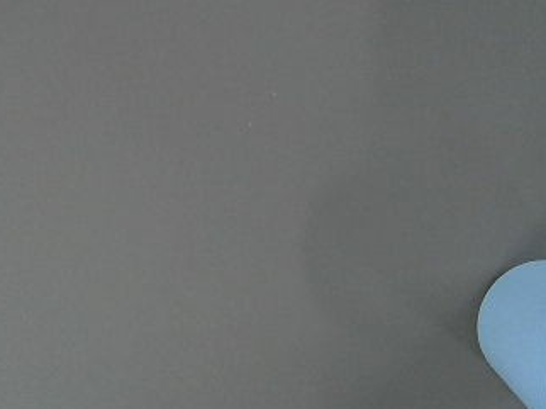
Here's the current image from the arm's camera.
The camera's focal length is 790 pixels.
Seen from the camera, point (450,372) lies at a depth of 0.37 m.
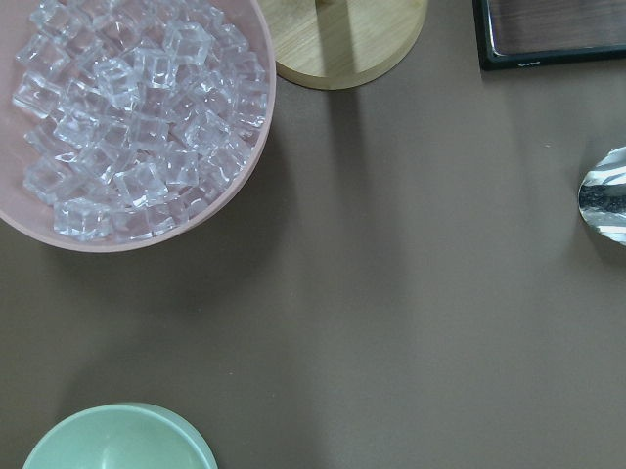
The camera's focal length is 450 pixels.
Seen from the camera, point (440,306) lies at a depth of 0.35 m.
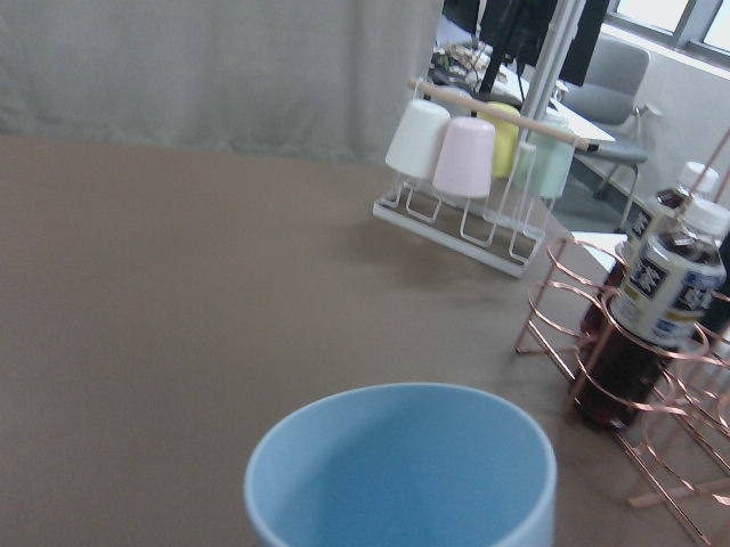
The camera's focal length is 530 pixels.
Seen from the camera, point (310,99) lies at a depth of 1.38 m.
